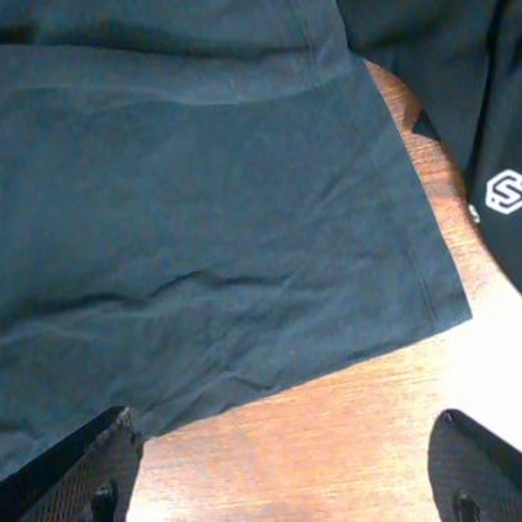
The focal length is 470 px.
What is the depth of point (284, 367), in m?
0.322
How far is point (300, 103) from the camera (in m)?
0.293
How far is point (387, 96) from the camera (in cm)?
28.2
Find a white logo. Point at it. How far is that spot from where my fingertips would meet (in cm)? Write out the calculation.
Where the fingertips would meet: at (282, 432), depth: about 9.5 cm
White logo: at (511, 186), depth: about 25.5 cm
Ahead = object depth - fingertip depth = 25.5 - 9.5 = 16.0 cm
Right of the fingertips: about 12.4 cm
Down from the fingertips: about -7.5 cm
Total distance = sqrt(ahead^2 + right^2 + down^2) = sqrt(16.0^2 + 12.4^2 + (-7.5)^2) = 21.6 cm
